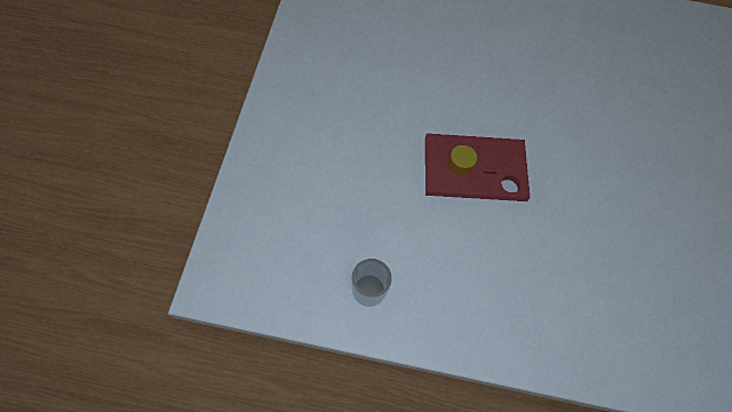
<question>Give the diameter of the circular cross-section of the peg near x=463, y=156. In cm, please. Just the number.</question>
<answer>4.6</answer>
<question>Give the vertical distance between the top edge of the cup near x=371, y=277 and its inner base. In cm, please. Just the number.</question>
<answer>6.3</answer>
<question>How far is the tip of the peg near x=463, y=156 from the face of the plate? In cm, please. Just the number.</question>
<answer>2.7</answer>
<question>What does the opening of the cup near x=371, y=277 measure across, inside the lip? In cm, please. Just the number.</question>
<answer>5.0</answer>
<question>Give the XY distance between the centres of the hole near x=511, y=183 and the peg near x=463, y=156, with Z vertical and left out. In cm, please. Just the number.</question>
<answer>9.4</answer>
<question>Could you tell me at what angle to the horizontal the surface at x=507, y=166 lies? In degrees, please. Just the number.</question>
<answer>0</answer>
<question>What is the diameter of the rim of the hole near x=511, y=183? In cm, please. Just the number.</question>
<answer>3.4</answer>
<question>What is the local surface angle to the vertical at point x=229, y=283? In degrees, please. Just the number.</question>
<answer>90</answer>
